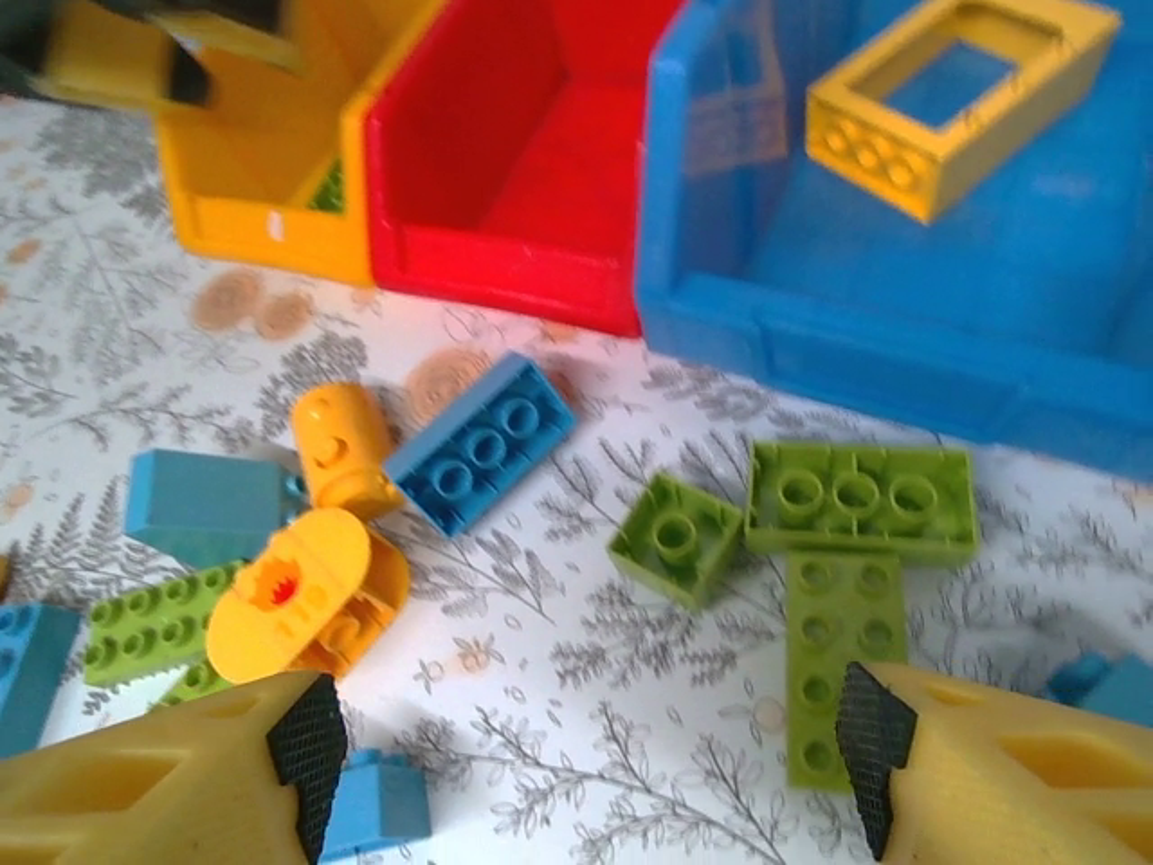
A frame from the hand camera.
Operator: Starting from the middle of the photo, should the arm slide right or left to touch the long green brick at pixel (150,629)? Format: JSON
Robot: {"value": "left"}
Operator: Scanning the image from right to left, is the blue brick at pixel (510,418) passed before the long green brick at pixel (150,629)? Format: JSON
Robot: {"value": "yes"}
